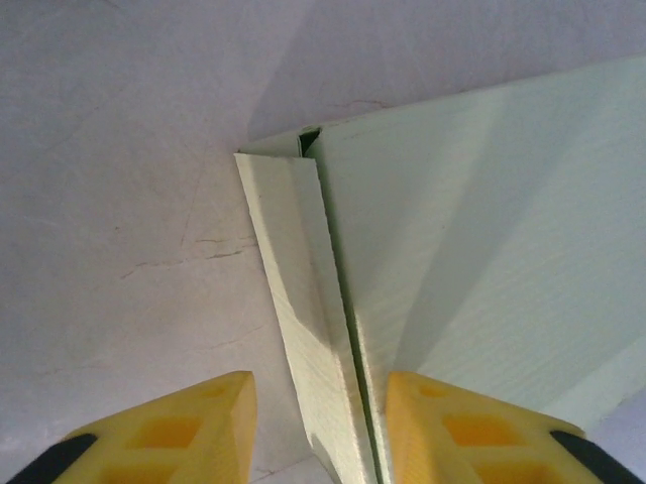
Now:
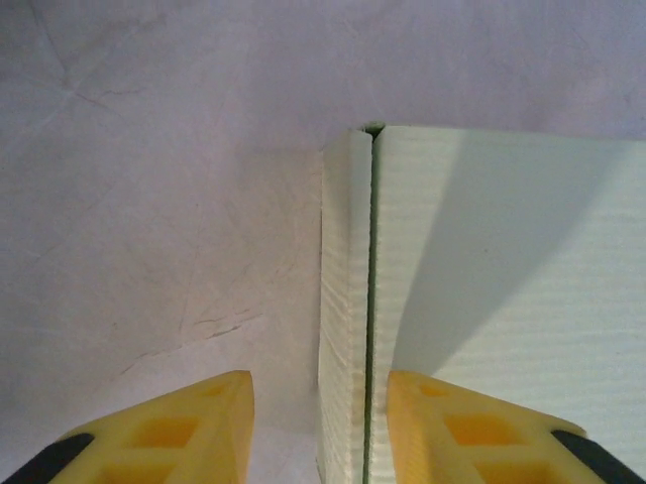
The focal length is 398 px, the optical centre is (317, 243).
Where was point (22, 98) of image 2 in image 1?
out of view
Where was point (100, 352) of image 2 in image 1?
[101, 253]
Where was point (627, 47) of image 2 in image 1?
out of view
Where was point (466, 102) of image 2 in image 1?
[505, 50]
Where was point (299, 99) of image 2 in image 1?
[319, 24]
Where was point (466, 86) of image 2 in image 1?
[507, 32]
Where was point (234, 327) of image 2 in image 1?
[237, 251]
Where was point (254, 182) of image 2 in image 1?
[266, 104]
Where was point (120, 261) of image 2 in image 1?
[126, 166]
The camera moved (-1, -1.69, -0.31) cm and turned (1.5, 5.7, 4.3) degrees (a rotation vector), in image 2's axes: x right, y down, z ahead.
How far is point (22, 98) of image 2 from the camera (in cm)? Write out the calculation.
Same point in image 1: out of view, so can't triangulate
Depth by eye ≈ 8.0 cm
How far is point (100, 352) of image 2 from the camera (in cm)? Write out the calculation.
Same point in image 1: (101, 253)
Lens distortion: small
With the camera's turn undone = (101, 253) rotated by (-1.5, -5.7, -4.3) degrees = (48, 283)
Shift in y = 283 - 352 = -69 px
Pixels from centre = 283 - 243 = 40 px
Depth = (focal length × move down - pixels from centre × move ahead) / shift = (398 × (-1.69) - 40 × (-0.31)) / (-69) = (-672.62 - (-12.4)) / (-69) = -660.22 / (-69) = 9.6 cm
